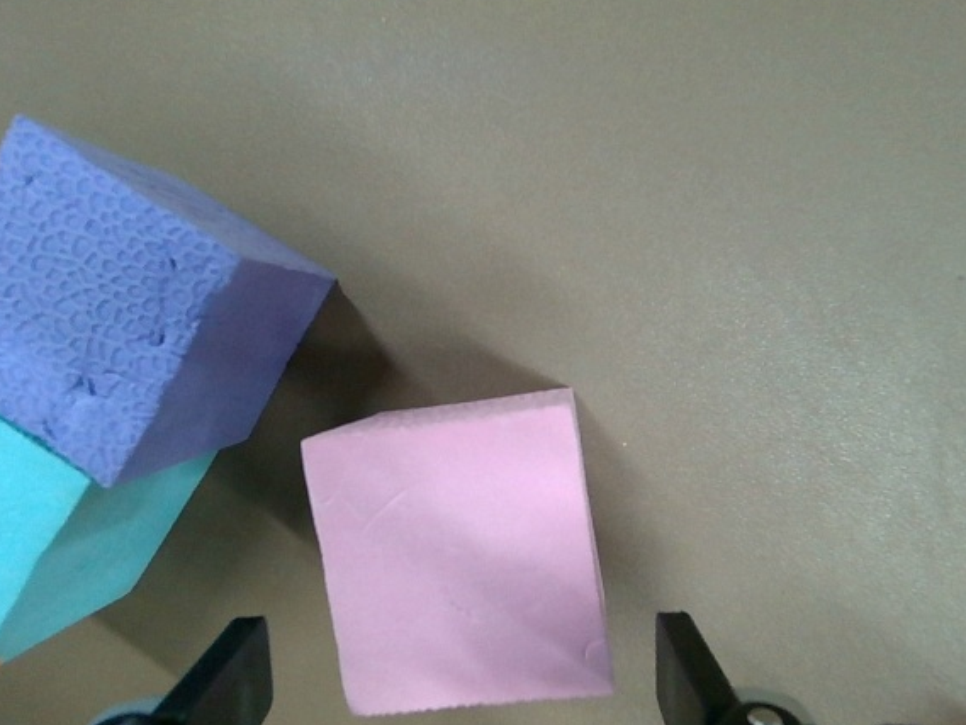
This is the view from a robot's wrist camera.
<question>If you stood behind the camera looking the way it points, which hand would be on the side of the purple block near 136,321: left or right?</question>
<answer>left</answer>
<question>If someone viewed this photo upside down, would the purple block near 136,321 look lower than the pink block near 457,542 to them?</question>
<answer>yes</answer>
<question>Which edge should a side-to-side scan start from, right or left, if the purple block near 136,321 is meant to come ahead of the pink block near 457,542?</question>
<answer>left</answer>
